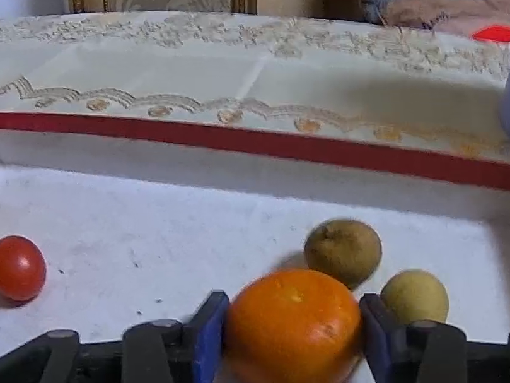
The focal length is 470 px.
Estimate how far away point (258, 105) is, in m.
0.334
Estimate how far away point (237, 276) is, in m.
0.194
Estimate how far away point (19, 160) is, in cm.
24.8
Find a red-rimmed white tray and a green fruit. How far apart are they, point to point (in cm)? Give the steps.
Red-rimmed white tray: pixel (145, 217), depth ~ 22.1 cm
Green fruit: pixel (341, 248), depth ~ 17.7 cm
Difference across the image ~ 9.1 cm
Depth difference = 22.1 - 17.7 = 4.4 cm
Straight-line distance = sqrt(difference across the image**2 + depth difference**2) = sqrt(9.1**2 + 4.4**2) = 10.1 cm
